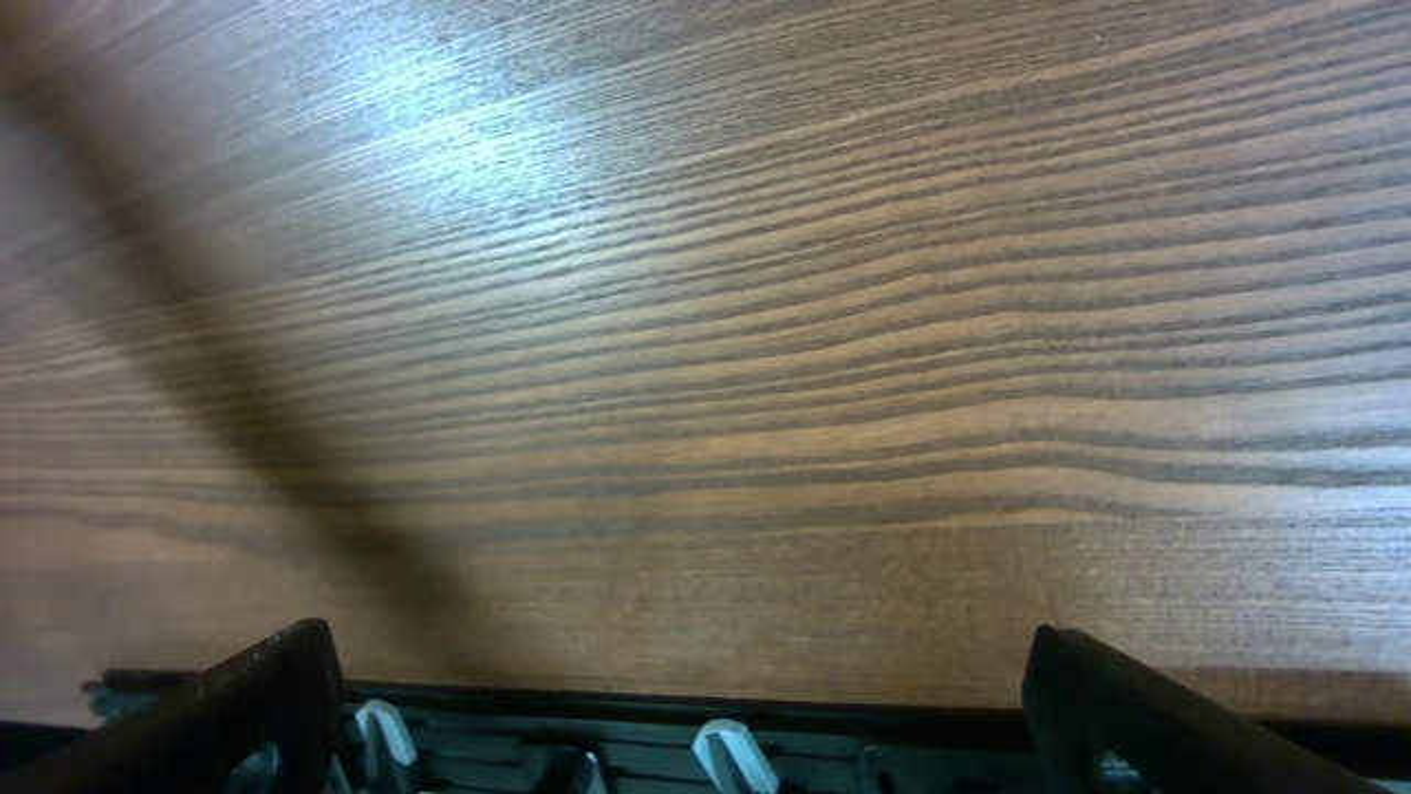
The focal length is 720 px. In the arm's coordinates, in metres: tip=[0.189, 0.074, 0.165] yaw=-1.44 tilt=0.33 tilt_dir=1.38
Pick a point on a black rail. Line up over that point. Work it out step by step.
Black rail: pixel (660, 739)
Spot straight below the gripper: (855, 341)
Error right in the image ≈ -0.073 m
Error up in the image ≈ -0.191 m
Image right, in the arm's axes = (cos(yaw), sin(yaw)) = (cos(-1.44), sin(-1.44)) = (0.130, -0.991)
Image up, in the arm's axes = (-sin(yaw), cos(yaw)) = (0.991, 0.130)
Move = error right × image right + error up × image up = -0.073 × (0.130, -0.991) + (-0.191) × (0.991, 0.130) = (-0.199, 0.048) m
Target = tip + move = (0.189, 0.074) + (-0.199, 0.048) = (-0.010, 0.122) m
Distance to move = √((-0.199)² + 0.048²) = 0.205 m
Lined up before moving (within 0.02 m)? 0.205 ≥ 0.02, so no
